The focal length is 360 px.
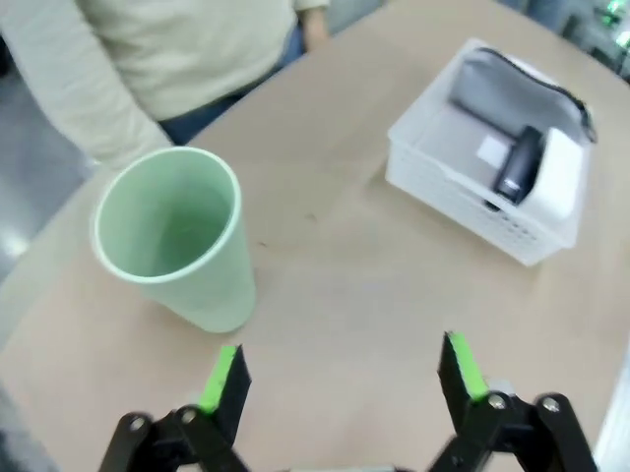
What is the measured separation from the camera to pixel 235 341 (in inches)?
12.03

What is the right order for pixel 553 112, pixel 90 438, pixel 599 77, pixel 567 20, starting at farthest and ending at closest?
pixel 567 20
pixel 599 77
pixel 553 112
pixel 90 438

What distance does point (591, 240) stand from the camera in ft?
1.20

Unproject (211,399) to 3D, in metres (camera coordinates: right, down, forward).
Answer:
(-0.033, 0.051, 0.104)

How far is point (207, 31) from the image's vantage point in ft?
1.26

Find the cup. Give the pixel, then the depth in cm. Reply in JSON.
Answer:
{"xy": [177, 237], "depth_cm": 26.1}

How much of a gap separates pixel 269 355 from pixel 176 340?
87 millimetres

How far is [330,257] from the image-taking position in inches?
13.69

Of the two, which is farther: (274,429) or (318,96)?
(318,96)

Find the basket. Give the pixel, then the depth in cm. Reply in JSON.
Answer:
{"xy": [442, 198], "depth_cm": 35.5}

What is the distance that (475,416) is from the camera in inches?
3.27

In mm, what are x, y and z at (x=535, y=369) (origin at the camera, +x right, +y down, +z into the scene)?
(222, 129, 295)

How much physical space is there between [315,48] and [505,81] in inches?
11.70

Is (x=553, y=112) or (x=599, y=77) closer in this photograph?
(x=553, y=112)

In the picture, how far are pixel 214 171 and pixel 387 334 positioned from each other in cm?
20.8

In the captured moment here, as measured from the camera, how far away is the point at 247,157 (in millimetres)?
404

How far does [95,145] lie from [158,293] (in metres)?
0.27

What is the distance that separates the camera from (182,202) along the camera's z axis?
23.6 centimetres

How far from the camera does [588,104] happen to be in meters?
0.50
